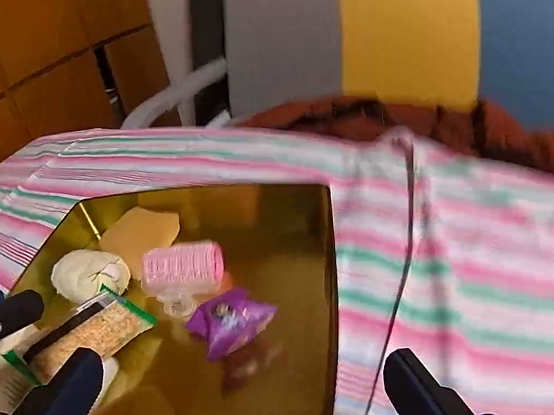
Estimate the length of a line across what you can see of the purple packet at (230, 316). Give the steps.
True span: about 3.8 cm
Edges: (216, 297), (248, 341)
Span in pixels = sqrt((248 - 216)^2 + (341 - 297)^2) = 54 px
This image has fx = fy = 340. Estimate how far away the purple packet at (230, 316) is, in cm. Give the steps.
Depth = focal length * true span / span in pixels = 340 * 3.8 / 54 = 23.9 cm
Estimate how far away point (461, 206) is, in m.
0.306
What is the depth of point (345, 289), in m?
0.260
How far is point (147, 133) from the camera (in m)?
0.581
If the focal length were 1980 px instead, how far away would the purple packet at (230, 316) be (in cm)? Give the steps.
Depth = focal length * true span / span in pixels = 1980 * 3.8 / 54 = 139.3 cm
